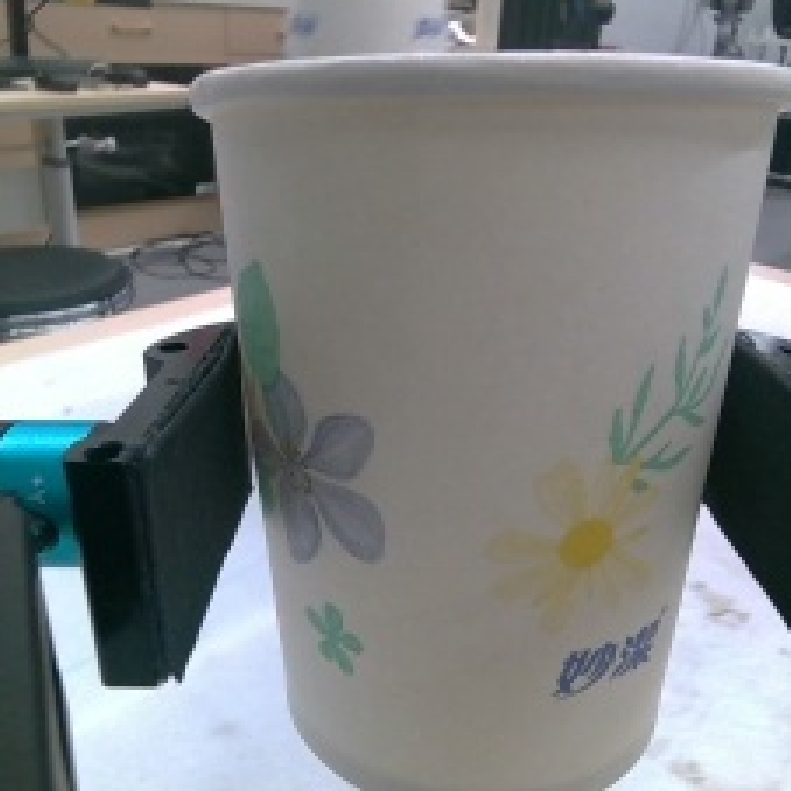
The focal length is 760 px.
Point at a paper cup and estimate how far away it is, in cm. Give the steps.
Position in the image: (365, 1)
Opposite edges: (292, 7), (446, 7)
Span in pixels = 446 - 292 = 154 px
Physical span ≈ 5.1 cm
Distance = focal length × physical span / span in pixels = 760 × 5.1 / 154 = 25.2 cm
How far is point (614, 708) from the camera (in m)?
0.081
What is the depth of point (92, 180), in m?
2.500
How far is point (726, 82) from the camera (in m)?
0.061
